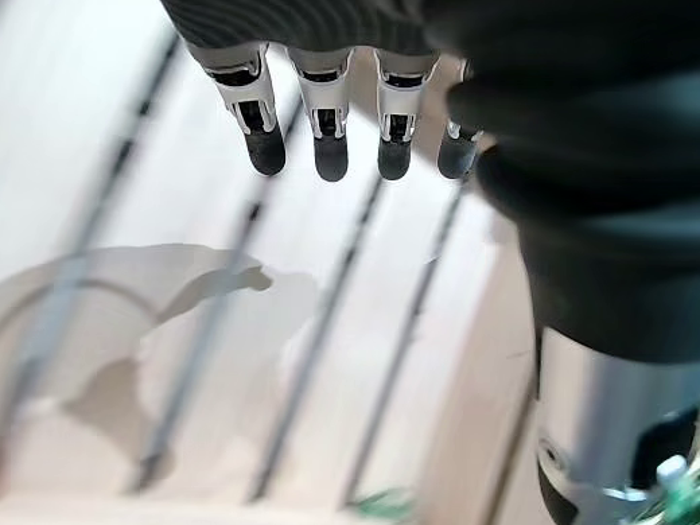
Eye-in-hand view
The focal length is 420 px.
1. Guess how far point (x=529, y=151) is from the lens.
5.3 centimeters
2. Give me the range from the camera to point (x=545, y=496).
7.4 centimeters
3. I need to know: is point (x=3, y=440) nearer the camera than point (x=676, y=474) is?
No
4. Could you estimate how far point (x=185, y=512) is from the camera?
23.9 centimeters
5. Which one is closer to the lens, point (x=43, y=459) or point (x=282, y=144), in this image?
Point (x=282, y=144)
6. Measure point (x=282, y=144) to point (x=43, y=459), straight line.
18.9 centimeters
